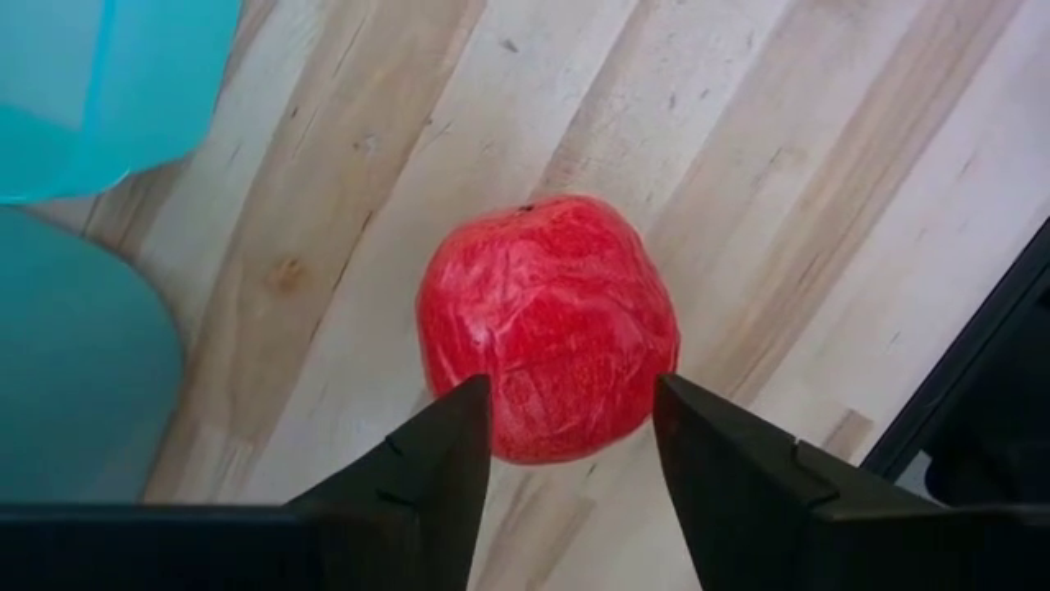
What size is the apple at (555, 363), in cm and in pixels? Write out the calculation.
True size ≈ 6.9 cm
Edges: (505, 212), (586, 455)
Size in the image = √((586 - 505)² + (455 - 212)²) = 256 px
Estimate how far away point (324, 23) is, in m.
0.17
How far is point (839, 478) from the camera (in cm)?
6.4
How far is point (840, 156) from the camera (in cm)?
19.9
